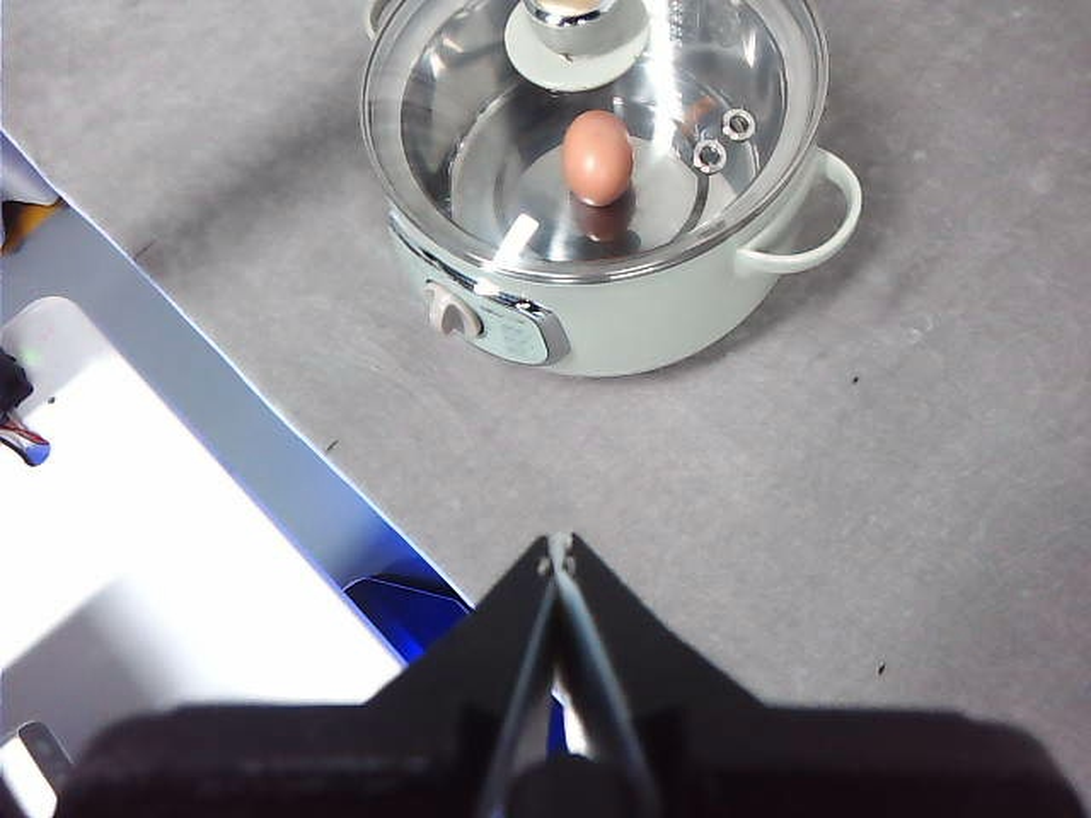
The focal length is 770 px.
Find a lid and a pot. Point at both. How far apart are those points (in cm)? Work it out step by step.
Lid: pixel (682, 138), depth ≈ 49.1 cm
Pot: pixel (614, 326), depth ≈ 39.7 cm
Gap in the image plane ≈ 13.9 cm
Depth gap = 49.1 - 39.7 = 9.4 cm
Distance = √(gap in the image plane² + depth gap²) = √(13.9² + 9.4²) = 16.8 cm
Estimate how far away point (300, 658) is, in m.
0.441
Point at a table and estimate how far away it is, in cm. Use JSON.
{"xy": [887, 564], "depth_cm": 42.8}
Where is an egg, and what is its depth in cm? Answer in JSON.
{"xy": [597, 154], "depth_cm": 43.8}
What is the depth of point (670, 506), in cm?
45.5
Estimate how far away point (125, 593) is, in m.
0.465
